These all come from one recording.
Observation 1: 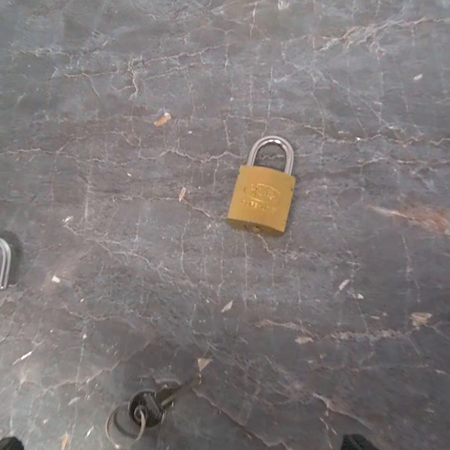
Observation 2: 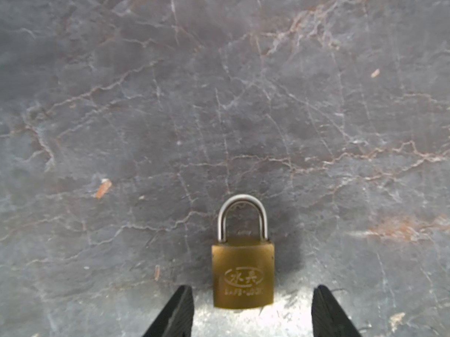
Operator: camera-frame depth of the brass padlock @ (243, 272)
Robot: 9.6cm
